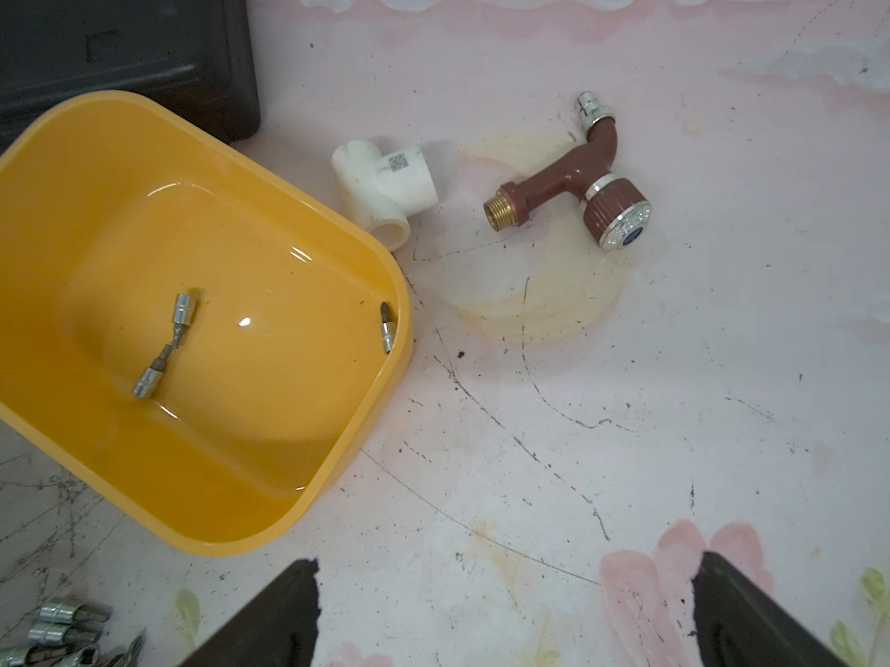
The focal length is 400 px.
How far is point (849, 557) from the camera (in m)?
0.242
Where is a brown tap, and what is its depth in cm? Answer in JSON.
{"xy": [572, 178], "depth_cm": 26.5}
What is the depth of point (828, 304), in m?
0.272
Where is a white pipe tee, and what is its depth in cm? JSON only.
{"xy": [383, 178], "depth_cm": 24.8}
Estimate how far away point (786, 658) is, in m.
0.066
